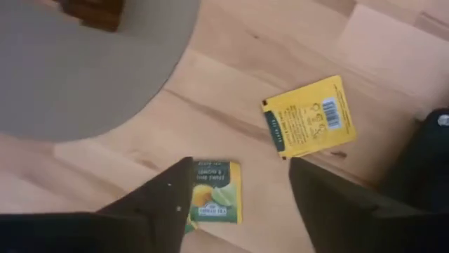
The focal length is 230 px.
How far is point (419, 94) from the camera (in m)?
0.205
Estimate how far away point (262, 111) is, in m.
0.229
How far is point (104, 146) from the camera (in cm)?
26.3
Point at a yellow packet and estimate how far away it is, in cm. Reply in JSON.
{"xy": [307, 116], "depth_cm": 22.1}
